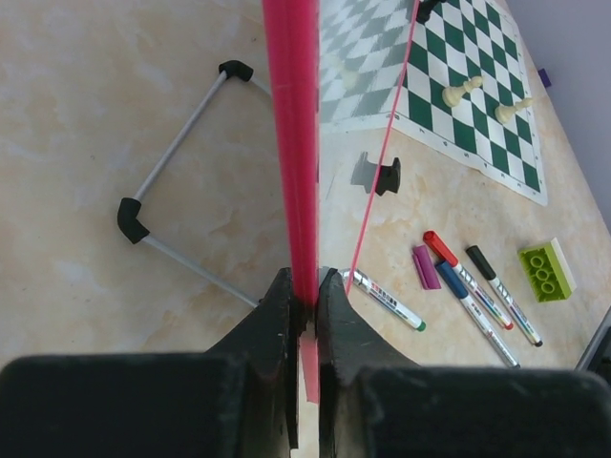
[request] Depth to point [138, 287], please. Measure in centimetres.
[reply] 22.8 cm.
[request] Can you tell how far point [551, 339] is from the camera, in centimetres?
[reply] 47.4 cm.
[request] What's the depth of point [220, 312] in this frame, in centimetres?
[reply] 25.1 cm.
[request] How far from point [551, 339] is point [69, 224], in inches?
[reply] 19.7 in.
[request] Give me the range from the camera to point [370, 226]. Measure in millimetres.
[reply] 348 mm.
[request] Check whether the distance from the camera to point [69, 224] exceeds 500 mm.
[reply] No.
